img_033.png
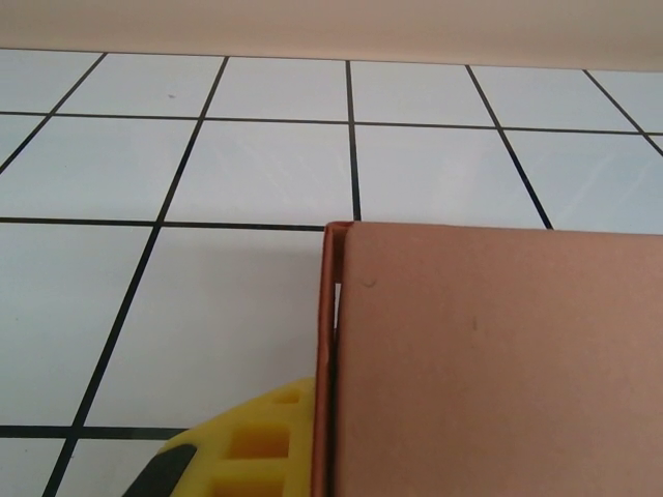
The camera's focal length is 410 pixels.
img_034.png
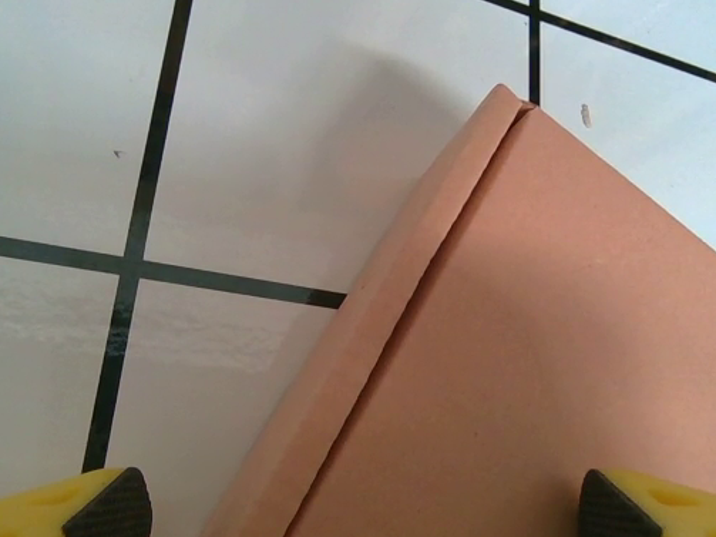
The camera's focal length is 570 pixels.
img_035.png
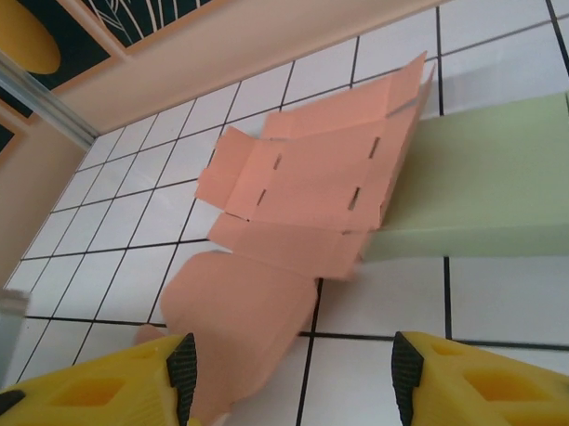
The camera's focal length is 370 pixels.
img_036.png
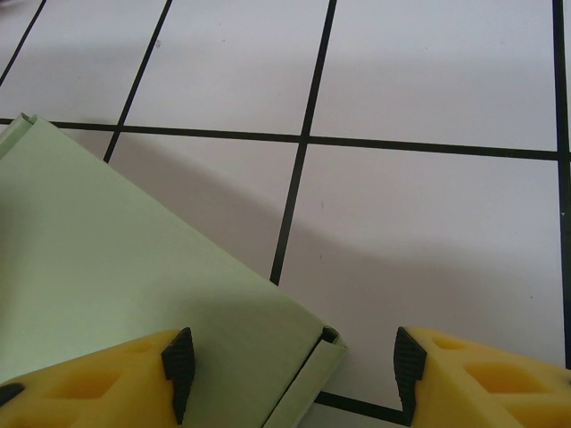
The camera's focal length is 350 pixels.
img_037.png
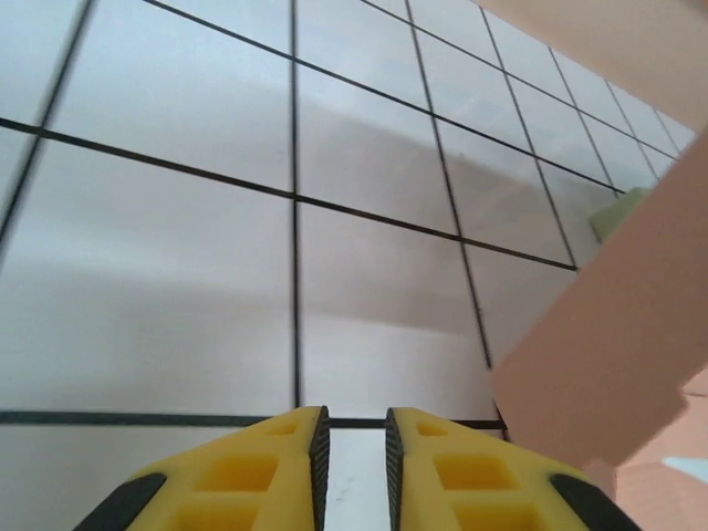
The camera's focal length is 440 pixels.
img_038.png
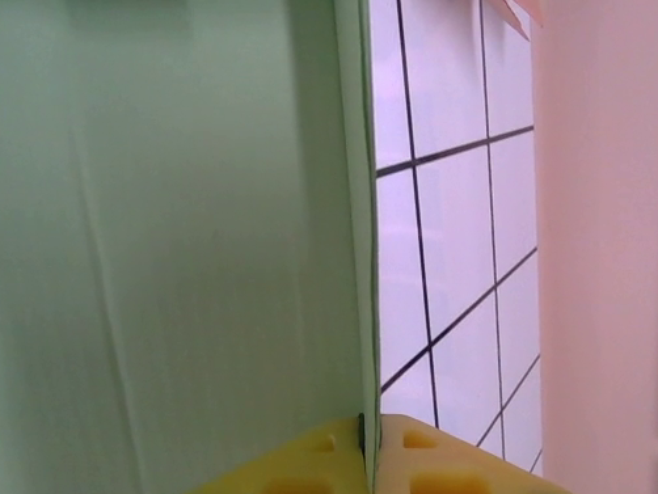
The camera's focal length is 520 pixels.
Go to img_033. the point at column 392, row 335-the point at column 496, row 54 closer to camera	The point at column 392, row 335
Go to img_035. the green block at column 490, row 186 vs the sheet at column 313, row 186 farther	The sheet
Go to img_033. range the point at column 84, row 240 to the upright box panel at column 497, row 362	194 millimeters
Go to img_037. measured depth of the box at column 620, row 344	141 millimeters
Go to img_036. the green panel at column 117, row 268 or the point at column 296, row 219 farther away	The point at column 296, row 219
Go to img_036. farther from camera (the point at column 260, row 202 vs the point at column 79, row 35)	The point at column 79, row 35
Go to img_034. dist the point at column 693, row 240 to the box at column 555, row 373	46 millimeters
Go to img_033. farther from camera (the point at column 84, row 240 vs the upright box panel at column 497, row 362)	The point at column 84, row 240
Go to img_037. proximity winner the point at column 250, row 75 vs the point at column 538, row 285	The point at column 250, row 75
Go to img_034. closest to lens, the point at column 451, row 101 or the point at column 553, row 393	The point at column 553, row 393
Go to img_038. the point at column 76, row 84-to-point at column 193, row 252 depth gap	26 millimeters
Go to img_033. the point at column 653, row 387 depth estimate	66 millimeters
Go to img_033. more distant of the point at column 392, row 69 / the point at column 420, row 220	The point at column 392, row 69
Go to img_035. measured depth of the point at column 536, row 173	224 millimeters
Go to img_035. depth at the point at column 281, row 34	552 millimeters
